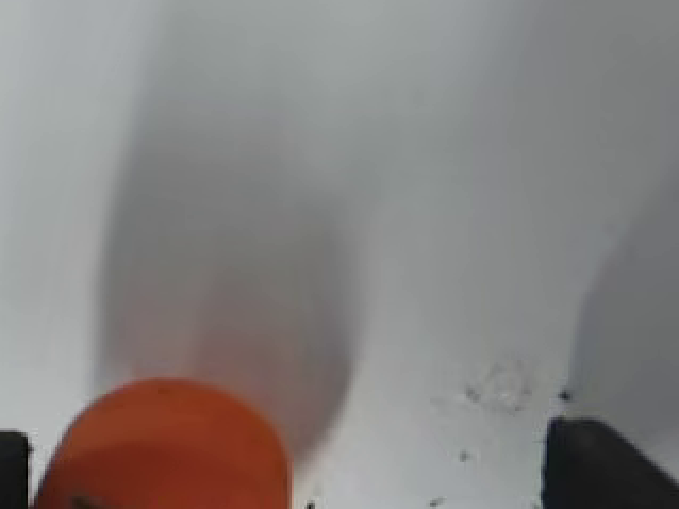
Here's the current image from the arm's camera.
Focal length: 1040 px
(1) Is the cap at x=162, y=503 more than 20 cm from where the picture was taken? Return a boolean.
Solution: False
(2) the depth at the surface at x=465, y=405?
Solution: About 11.6 cm.
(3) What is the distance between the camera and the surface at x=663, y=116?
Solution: About 10.3 cm.
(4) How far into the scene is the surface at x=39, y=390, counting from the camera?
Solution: About 13.1 cm.
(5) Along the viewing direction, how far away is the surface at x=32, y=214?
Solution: About 12.3 cm.
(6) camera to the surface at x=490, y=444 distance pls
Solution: About 11.7 cm.
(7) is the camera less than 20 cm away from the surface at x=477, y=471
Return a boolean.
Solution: True
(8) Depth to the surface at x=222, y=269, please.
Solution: About 11.7 cm.
